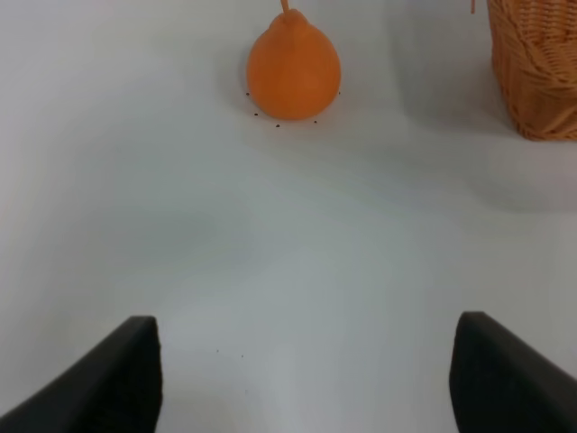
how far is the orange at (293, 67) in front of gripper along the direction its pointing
The gripper's remaining advance to be level with the orange at (293, 67) is 35.2 centimeters.
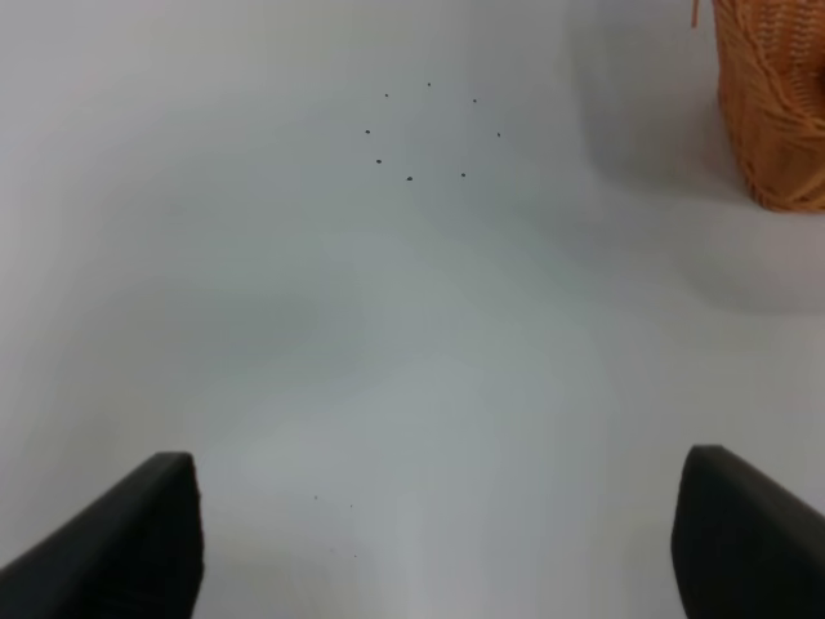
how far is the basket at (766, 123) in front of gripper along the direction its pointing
The gripper's remaining advance to be level with the basket at (766, 123) is 32.7 centimeters.
